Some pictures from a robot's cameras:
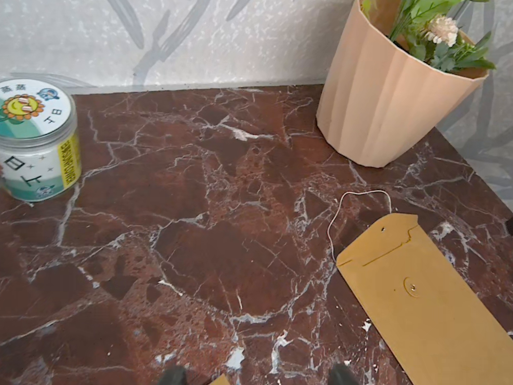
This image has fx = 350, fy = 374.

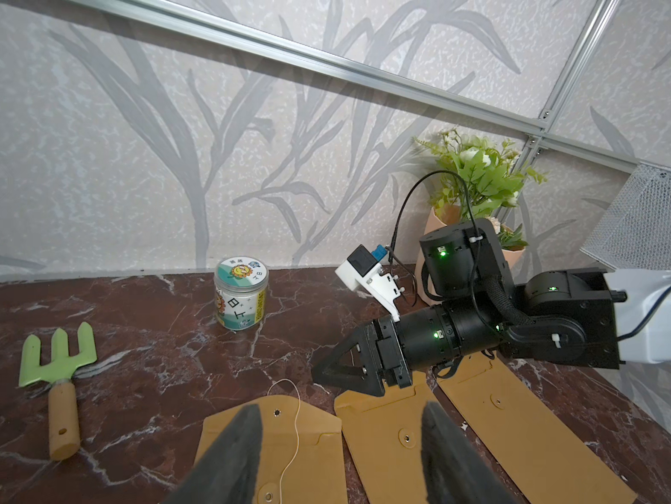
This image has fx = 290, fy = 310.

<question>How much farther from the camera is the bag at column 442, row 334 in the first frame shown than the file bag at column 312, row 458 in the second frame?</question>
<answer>2.6 inches.</answer>
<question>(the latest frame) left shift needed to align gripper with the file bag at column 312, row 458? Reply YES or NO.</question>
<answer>YES.</answer>
